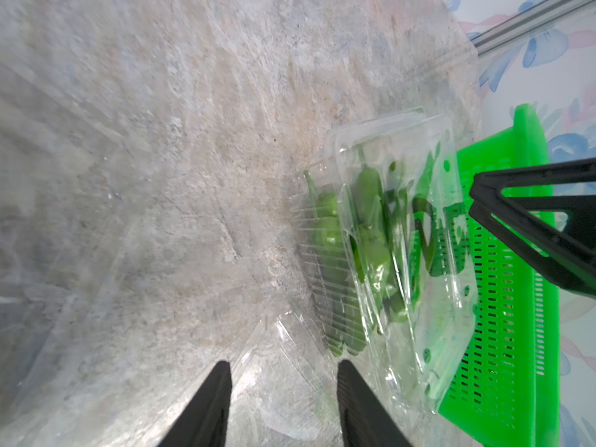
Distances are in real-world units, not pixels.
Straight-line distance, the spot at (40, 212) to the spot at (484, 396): 14.4 inches.
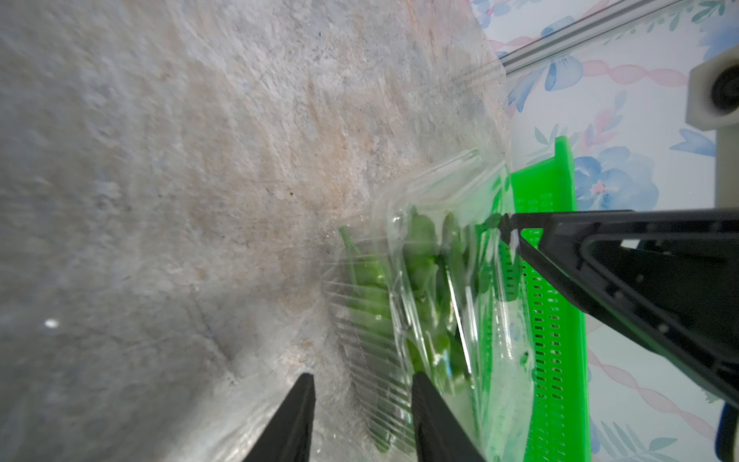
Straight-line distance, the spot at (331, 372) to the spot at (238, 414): 1.9 inches.
